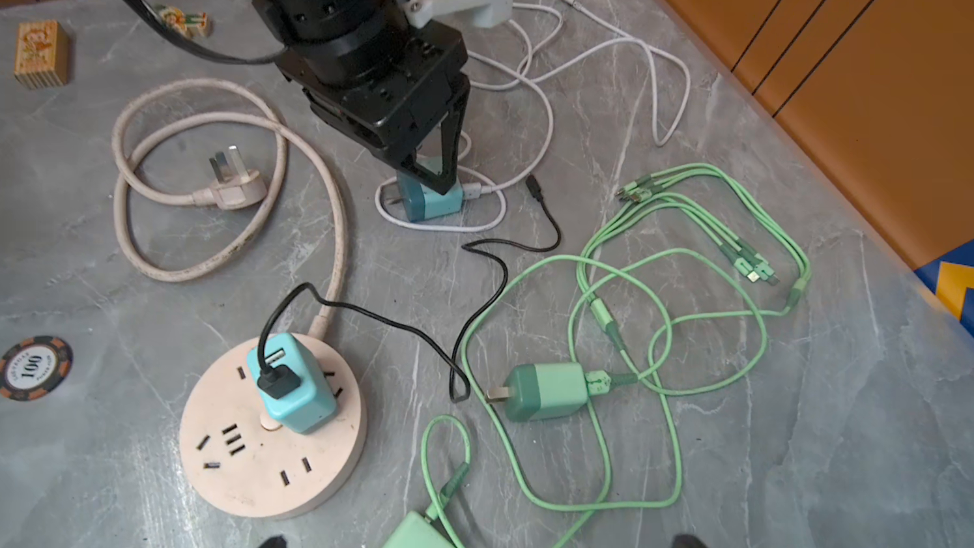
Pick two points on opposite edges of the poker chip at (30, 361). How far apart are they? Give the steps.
Real size ~ 3.8 cm
Edges: (20, 342), (47, 393)
Size in pixels = sqrt((47 - 20)**2 + (393 - 342)**2) = 58 px
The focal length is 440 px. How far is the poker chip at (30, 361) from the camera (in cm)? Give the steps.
Depth = focal length * real size / size in pixels = 440 * 3.8 / 58 = 28.8 cm
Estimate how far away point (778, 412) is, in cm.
32.8
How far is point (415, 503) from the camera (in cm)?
27.4
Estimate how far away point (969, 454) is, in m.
0.333
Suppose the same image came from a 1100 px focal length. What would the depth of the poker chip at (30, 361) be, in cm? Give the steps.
Depth = focal length * real size / size in pixels = 1100 * 3.8 / 58 = 72.1 cm
